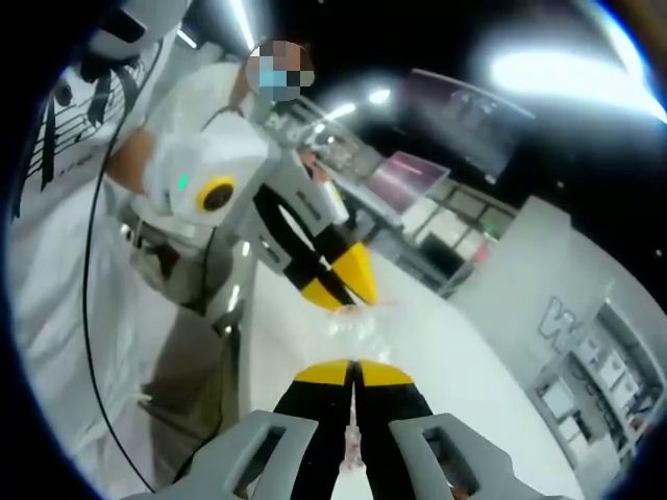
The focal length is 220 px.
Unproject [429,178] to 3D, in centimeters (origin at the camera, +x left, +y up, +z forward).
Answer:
(-26.3, 25.8, 64.7)

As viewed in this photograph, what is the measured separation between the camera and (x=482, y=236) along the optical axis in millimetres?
3395

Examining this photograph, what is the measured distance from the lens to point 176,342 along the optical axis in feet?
0.879

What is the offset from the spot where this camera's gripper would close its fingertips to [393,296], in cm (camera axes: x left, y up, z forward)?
(-8.9, -3.0, 35.6)

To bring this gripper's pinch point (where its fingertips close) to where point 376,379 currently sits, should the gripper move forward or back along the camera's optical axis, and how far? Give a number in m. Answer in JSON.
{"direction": "back", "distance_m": 0.040}

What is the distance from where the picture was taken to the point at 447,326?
2.040ft

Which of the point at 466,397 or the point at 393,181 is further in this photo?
the point at 393,181

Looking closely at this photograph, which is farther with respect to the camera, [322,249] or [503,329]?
[503,329]

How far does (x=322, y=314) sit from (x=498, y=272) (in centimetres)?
292.1

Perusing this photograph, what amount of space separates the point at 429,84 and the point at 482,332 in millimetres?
2680

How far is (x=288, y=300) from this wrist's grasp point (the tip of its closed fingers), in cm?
12.6

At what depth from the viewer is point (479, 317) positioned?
93.86 inches

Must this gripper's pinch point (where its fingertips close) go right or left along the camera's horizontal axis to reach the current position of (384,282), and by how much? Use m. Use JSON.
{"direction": "right", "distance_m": 0.074}

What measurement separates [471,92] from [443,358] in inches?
34.98

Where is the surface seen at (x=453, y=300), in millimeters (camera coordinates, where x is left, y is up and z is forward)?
(-1418, -569, 2699)

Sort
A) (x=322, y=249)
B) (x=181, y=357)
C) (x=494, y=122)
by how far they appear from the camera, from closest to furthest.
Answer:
(x=322, y=249) < (x=181, y=357) < (x=494, y=122)

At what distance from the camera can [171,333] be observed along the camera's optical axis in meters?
0.262

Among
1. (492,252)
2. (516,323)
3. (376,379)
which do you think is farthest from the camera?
(492,252)

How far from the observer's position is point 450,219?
3.975 metres

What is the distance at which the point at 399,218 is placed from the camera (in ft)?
2.150

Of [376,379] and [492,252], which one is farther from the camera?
[492,252]

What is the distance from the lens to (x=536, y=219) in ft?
7.103

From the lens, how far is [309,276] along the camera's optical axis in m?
0.173

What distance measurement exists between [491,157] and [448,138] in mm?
165

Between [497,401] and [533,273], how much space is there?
257.1 cm

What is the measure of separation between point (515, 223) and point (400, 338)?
10.076 ft

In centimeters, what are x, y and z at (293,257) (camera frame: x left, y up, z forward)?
(4.3, 0.0, 17.0)
